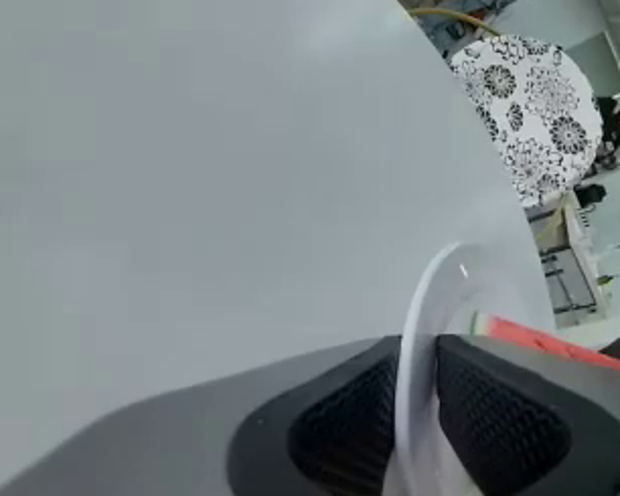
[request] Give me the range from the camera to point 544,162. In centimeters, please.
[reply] Roughly 48.6 cm
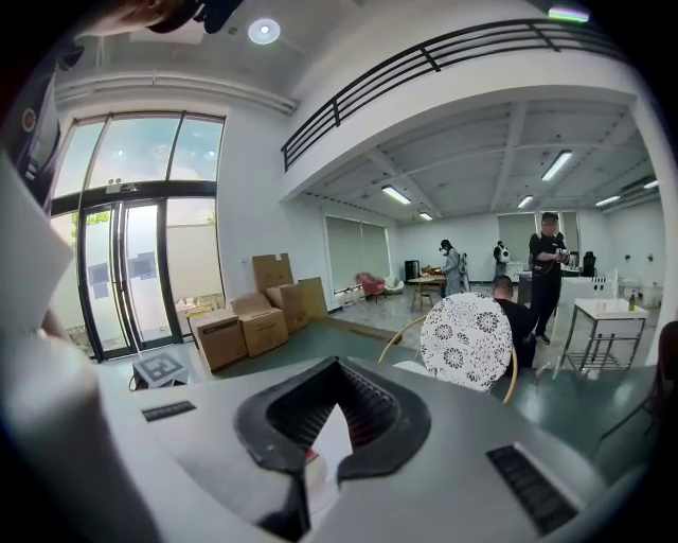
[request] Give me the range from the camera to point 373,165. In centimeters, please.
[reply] Roughly 233.0 cm
